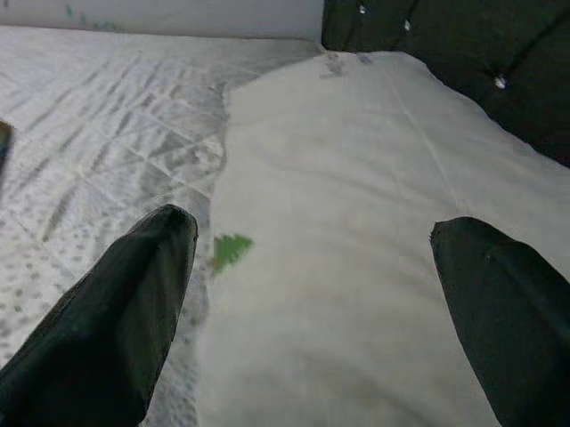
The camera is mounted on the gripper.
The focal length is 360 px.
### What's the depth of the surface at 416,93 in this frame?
Around 36.1 centimeters.

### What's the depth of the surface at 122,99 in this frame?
Around 76.2 centimeters.

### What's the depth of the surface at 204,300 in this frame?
Around 36.6 centimeters.

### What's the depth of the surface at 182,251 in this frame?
Around 8.9 centimeters.

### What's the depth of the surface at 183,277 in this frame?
Around 9.1 centimeters.

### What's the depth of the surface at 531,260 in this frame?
Around 7.2 centimeters.

